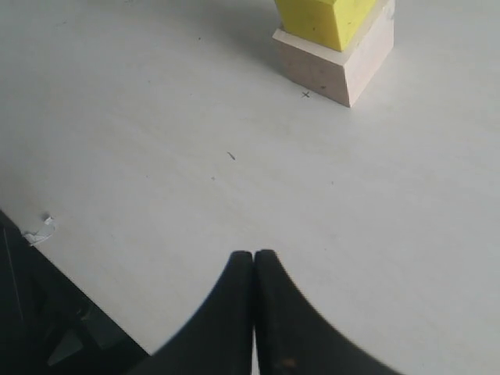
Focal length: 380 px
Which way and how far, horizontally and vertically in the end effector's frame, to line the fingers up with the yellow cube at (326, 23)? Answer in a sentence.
The in-plane displacement from the gripper axis to the yellow cube at (326, 23) amounts to 2.5 in to the right and 3.1 in up.

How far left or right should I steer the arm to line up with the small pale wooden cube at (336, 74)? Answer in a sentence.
The left/right gap between the gripper fingers and the small pale wooden cube at (336, 74) measures 3.2 in to the right.

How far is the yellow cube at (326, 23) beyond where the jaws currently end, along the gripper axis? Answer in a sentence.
The yellow cube at (326, 23) lies ahead of the gripper tips, along the gripper axis, by 9.2 in.

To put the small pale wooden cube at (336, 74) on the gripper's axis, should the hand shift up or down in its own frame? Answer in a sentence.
To aim directly at the small pale wooden cube at (336, 74), the end effector must shift, in its own frame, up.

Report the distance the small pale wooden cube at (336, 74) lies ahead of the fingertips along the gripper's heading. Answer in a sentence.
Moving straight along its axis, the tool tip reaches the level of the small pale wooden cube at (336, 74) after 10.4 in.

